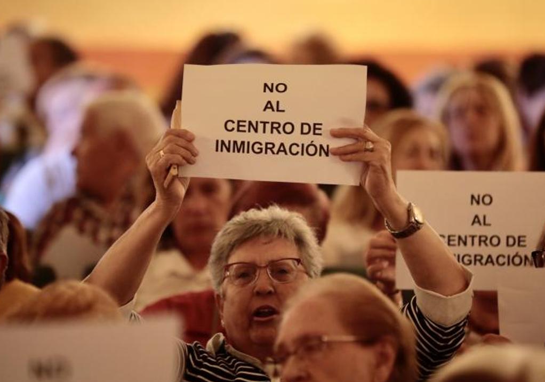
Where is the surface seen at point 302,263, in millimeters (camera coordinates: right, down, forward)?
(88, 214, 7124)

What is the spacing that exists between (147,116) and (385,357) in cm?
638

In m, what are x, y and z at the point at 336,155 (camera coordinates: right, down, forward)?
(0.18, -0.10, 6.74)

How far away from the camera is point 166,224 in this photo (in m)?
6.83

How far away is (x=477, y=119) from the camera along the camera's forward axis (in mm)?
12346

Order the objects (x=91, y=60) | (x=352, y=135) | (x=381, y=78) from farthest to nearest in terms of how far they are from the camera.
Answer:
1. (x=91, y=60)
2. (x=381, y=78)
3. (x=352, y=135)

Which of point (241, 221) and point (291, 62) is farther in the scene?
point (291, 62)

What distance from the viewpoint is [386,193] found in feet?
21.5

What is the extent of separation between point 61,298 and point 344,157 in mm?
1303

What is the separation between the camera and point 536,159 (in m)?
10.8

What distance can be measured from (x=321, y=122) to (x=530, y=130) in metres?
7.92

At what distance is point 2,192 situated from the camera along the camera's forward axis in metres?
13.9

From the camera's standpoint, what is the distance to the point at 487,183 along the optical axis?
7944 mm

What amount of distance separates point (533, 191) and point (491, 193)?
0.46ft

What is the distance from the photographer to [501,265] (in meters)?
7.87

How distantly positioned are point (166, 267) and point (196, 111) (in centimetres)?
275

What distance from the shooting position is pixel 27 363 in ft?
16.1

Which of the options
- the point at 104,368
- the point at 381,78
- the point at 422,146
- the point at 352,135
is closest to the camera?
the point at 104,368

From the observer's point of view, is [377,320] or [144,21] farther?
[144,21]

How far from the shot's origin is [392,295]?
794 centimetres

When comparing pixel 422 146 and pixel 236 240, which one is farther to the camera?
pixel 422 146

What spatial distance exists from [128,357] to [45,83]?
12.2 metres

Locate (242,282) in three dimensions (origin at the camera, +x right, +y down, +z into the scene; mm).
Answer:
(-88, 267, 7035)
